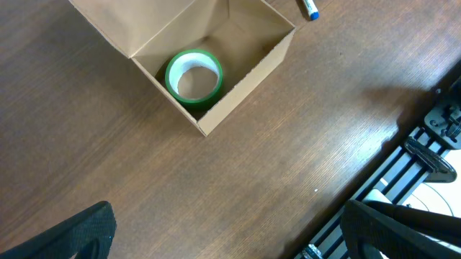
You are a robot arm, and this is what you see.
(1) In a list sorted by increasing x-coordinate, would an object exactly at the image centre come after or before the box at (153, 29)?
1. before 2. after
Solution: 2. after
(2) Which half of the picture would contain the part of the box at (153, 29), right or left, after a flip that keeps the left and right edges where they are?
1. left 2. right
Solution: 1. left
